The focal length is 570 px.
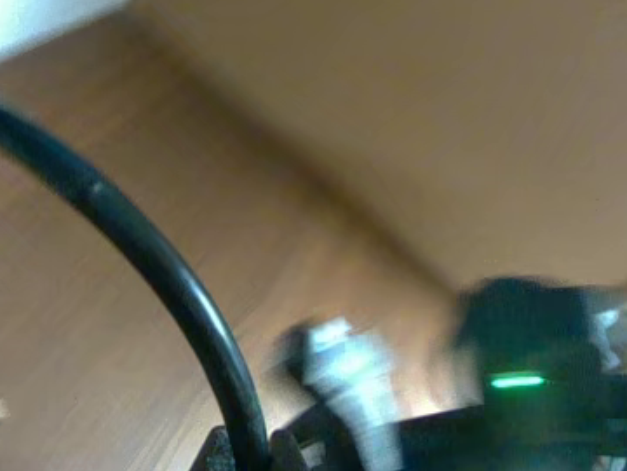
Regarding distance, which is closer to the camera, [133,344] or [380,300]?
[133,344]

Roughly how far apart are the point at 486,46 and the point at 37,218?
57.8 centimetres

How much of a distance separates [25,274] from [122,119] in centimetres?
26.8

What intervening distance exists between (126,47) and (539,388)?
0.719 metres

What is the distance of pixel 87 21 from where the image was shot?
0.763 metres

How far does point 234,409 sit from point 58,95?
2.192 ft

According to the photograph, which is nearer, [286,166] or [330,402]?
[330,402]

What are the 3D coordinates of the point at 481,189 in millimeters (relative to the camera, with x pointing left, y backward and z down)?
(-242, -850, -66)

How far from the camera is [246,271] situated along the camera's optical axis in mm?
679

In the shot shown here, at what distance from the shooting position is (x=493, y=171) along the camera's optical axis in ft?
2.732

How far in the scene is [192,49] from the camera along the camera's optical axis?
34.28 inches

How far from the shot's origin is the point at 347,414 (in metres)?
0.287

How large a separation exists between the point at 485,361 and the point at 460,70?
595mm

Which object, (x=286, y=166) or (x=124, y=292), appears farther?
(x=286, y=166)

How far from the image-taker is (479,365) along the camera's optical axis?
258 mm

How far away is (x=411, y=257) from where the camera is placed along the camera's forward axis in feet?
3.033

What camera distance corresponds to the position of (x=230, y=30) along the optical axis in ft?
2.758

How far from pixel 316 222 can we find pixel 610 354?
1.925ft

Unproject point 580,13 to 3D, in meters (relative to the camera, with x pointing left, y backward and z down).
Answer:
(-0.310, -0.698, -0.259)

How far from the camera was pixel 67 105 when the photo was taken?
0.649m

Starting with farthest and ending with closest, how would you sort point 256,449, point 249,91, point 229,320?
point 249,91 → point 229,320 → point 256,449

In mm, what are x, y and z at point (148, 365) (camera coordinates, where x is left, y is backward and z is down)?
(158, -525, 124)

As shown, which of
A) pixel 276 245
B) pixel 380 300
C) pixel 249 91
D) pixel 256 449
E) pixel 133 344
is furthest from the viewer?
pixel 249 91
